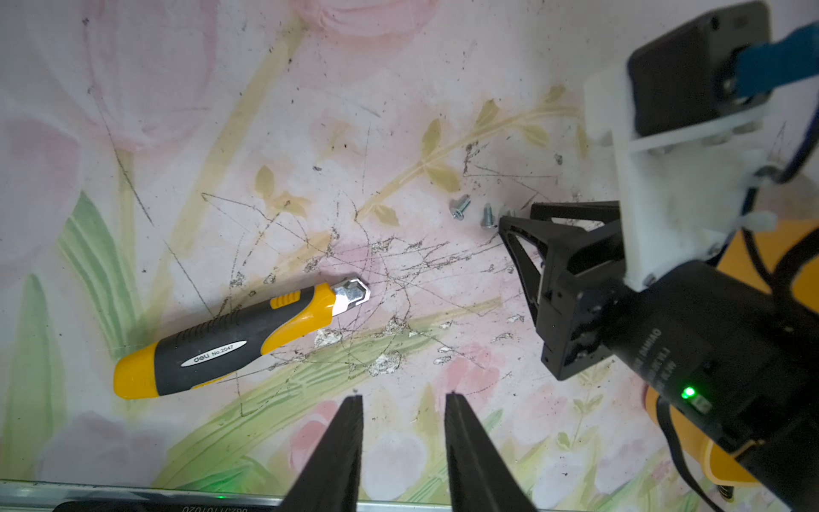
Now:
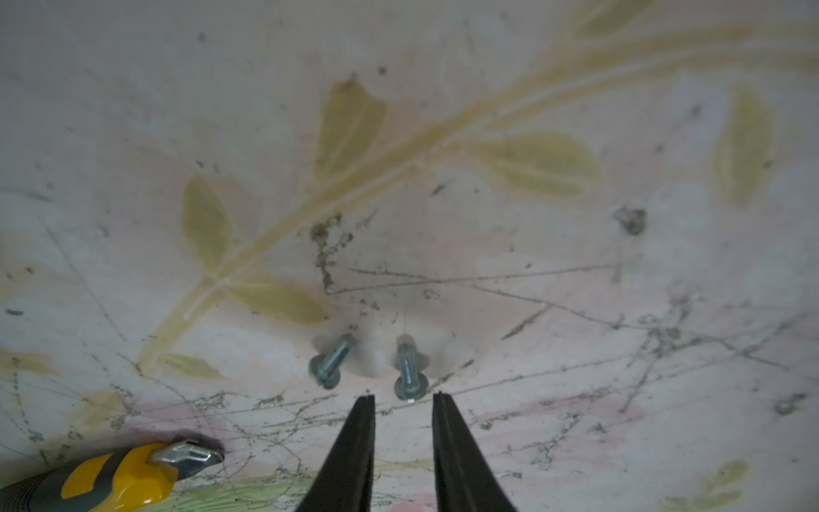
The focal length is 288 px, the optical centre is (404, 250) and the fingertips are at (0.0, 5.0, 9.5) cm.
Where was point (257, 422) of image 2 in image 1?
[399, 265]
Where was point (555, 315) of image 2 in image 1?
[538, 198]
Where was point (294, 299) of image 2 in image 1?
[450, 177]
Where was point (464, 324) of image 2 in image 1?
[509, 199]
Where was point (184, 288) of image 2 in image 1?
[408, 165]
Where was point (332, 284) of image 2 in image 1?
[466, 171]
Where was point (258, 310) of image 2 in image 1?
[433, 182]
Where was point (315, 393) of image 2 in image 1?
[439, 240]
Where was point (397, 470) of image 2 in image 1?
[462, 316]
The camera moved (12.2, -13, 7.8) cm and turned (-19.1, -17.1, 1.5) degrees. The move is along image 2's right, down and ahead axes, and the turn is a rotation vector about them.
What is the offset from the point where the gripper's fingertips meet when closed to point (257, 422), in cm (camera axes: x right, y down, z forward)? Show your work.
Match in image 1: (399, 265)
Lens distortion: small
With the camera's turn undone = (399, 265) rotated by (19.1, 17.1, -1.5) degrees = (489, 163)
Parallax in y = 163 - 422 = -259 px
Pixels from centre = 163 - 250 = -87 px
Depth = (focal length * move down - pixels from centre * move ahead) / parallax = (288 * (-13) - (-87) * 7.8) / (-259) = (-3744 - (-678.6)) / (-259) = -3065.4 / (-259) = 11.8 cm
Right of the camera ~ -6.0 cm
Down from the camera ~ 6.6 cm
From the fingertips = (right, down, depth) - fingertips = (-6.0, 6.6, 11.8) - (0.0, 5.0, 9.5) = (-6.0, 1.6, 2.3) cm
Between the fingers? no
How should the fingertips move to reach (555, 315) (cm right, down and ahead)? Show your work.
Match in image 1: (538, 198)
Lens distortion: small
With the camera's turn undone = (538, 198) rotated by (19.1, 17.1, -1.5) degrees = (695, 52)
Parallax in y = 52 - 315 = -263 px
Pixels from centre = 52 - 250 = -198 px
Depth = (focal length * move down - pixels from centre * move ahead) / parallax = (288 * (-13) - (-198) * 7.8) / (-263) = (-3744 - (-1544.4)) / (-263) = -2199.6 / (-263) = 8.4 cm
Right of the camera = (x - centre x) * depth / focal length = (555 - 404) * 8.4 / 288 = 4.4 cm
Down from the camera = (y - centre y) * depth / focal length = (315 - 250) * 8.4 / 288 = 1.9 cm
From the fingertips = (right, down, depth) - fingertips = (4.4, 1.9, 8.4) - (0.0, 5.0, 9.5) = (4.4, -3.1, -1.1) cm
Between the fingers? no
